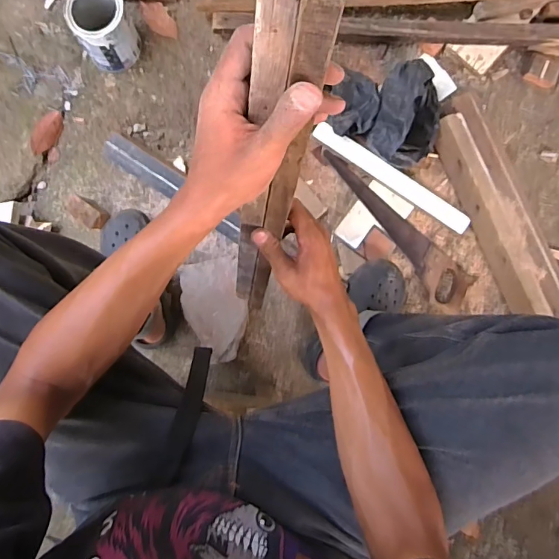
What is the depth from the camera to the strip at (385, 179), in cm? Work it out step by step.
Edge pixels: (314, 128), (468, 226)
Real size across the view ≈ 36.8 cm
Size in pixels = √((468 - 314)² + (226 - 128)²) = 183 px
Focal length ≈ 440 px
Depth = focal length · real size / size in pixels = 440 · 36.8 / 183 = 88.5 cm
